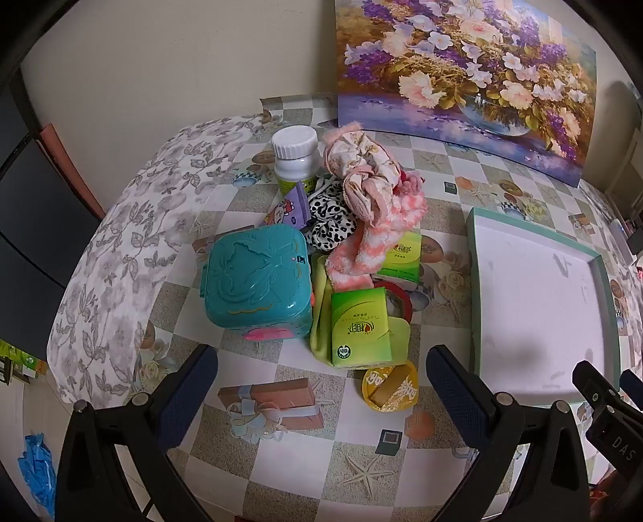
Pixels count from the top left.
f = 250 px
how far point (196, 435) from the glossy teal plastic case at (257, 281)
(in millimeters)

~181 mm

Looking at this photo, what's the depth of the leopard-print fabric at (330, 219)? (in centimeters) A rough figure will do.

Roughly 23 cm.

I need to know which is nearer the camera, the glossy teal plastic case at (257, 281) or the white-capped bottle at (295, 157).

The glossy teal plastic case is the nearer one.

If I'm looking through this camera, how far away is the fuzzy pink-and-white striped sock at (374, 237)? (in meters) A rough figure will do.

The depth is 0.20 m.

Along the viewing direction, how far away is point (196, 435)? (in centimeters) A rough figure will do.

19 cm.

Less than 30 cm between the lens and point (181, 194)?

No

